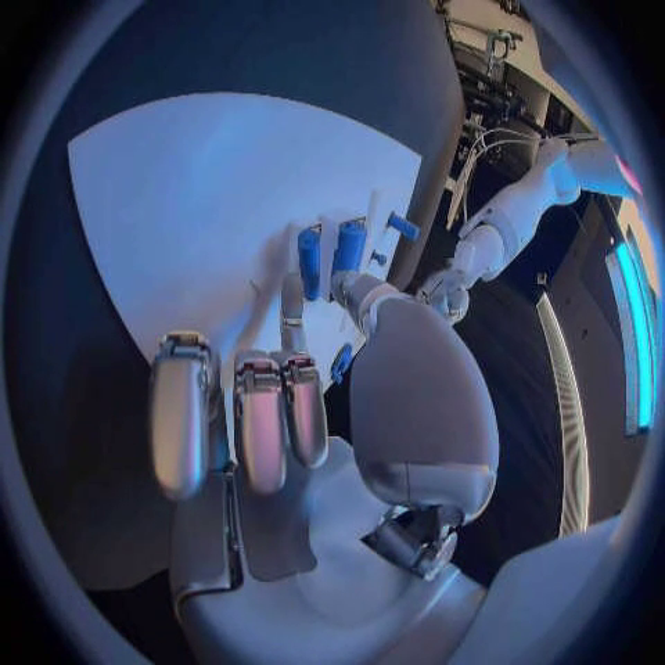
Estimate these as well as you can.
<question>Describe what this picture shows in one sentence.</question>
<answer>A fisheye view from a robot's wrist shows its metallic hand reaching toward blue cylindrical objects on a white table, with another white robot arm to the right.</answer>
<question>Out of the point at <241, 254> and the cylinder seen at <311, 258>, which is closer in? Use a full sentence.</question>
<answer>In the depth comparison of the point at <241, 254> and the cylinder seen at <311, 258>, the closer one is the point at <241, 254>.</answer>
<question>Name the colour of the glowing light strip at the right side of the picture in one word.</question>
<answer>blue</answer>
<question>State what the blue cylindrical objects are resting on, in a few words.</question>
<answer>on the white table</answer>
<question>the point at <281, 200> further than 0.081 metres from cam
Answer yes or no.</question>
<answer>Yes</answer>
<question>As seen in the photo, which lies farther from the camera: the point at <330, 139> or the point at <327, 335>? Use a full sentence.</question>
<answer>Given the point at <330, 139> and the point at <327, 335>, the farther one from the lens is the point at <327, 335>.</answer>
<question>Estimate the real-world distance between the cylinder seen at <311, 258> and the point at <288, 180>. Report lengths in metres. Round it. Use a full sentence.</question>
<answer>Between the cylinder seen at <311, 258> and the point at <288, 180>, the distance is 0.05 metres.</answer>
